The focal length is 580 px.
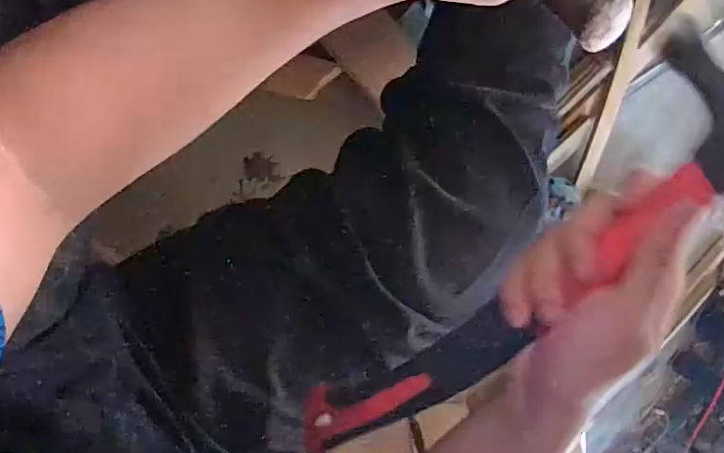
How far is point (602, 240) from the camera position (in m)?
0.26

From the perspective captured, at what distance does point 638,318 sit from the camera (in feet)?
0.80

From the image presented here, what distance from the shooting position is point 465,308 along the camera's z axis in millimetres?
419

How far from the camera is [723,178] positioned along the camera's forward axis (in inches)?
9.04

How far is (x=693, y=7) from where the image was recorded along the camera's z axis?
36.19 inches

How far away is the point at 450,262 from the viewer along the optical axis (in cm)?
42.2
